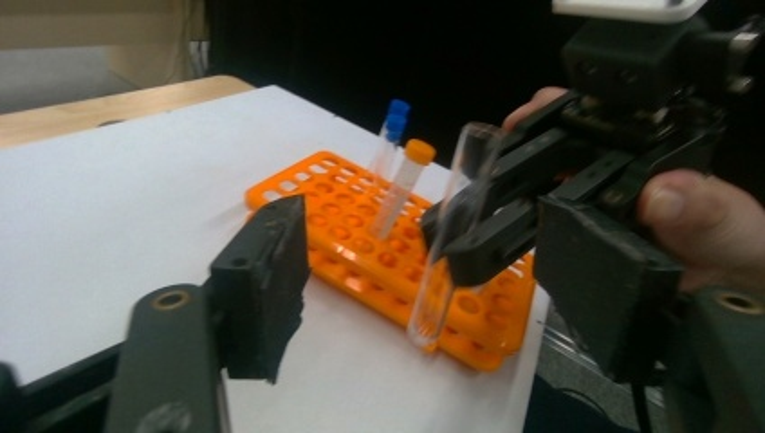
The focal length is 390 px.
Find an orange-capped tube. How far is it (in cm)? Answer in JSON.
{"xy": [417, 150], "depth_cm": 28.2}
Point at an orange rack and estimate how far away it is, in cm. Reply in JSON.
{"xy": [370, 266], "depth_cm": 29.2}
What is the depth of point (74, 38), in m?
1.39
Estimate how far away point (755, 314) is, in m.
0.06
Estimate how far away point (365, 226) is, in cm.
32.8
